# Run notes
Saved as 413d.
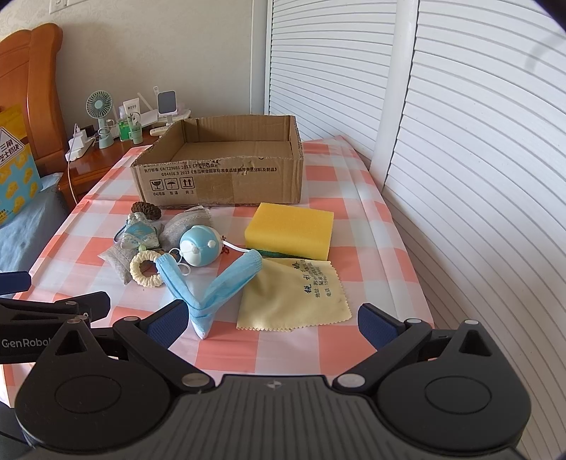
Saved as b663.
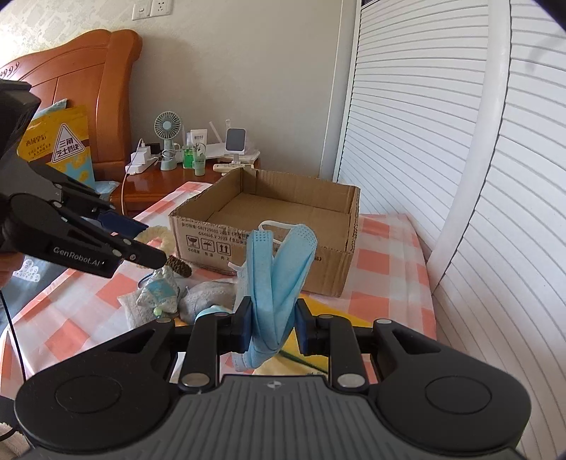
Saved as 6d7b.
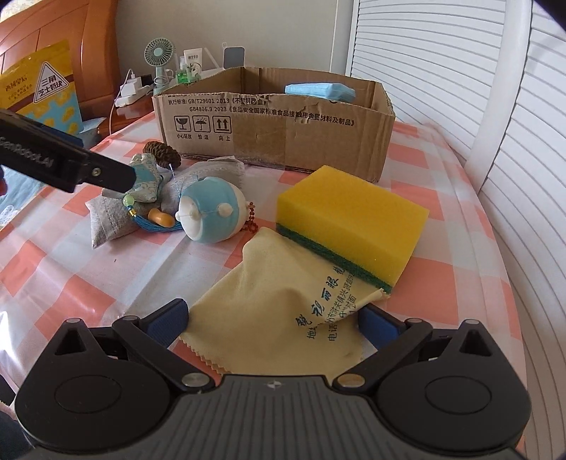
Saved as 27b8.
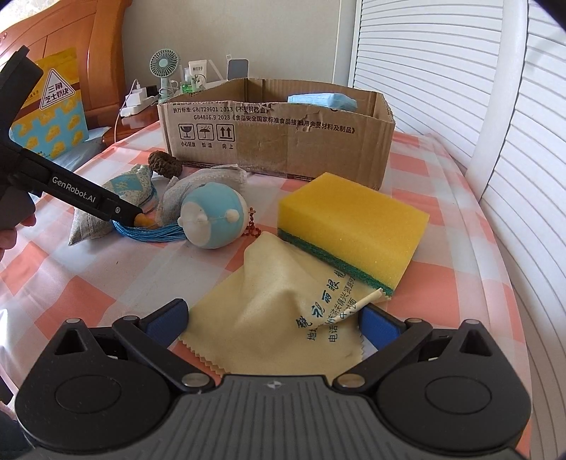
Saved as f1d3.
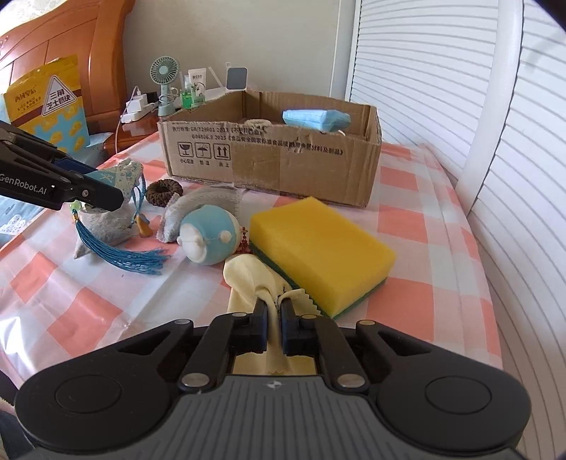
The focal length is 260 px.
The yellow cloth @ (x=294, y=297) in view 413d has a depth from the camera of 26.5 cm.
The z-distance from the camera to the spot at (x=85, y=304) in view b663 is 29.5 cm.
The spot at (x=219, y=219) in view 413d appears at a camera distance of 37.2 cm.
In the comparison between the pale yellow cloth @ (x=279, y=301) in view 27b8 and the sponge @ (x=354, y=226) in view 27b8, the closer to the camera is the pale yellow cloth.
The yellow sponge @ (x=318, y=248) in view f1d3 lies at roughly 18.1 cm from the camera.
